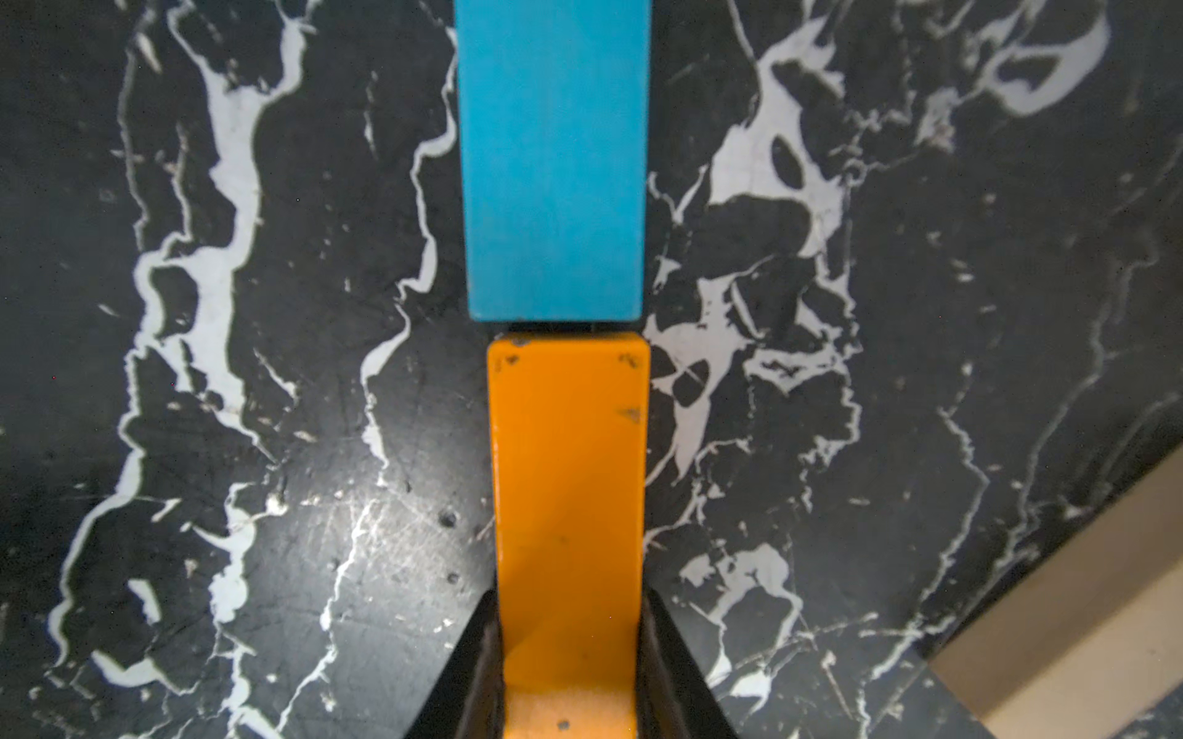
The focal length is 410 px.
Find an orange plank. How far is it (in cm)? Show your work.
Location: (569, 386)
Edge pixels: (496, 536), (641, 536)
Size in the image = 641 - 496 = 145 px
Actual size ≈ 2.5 cm
Depth = focal length * actual size / size in the image = 410 * 2.5 / 145 = 7.1 cm
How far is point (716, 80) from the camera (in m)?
0.08
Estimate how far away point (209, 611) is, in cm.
9.7
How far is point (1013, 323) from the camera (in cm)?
8.5
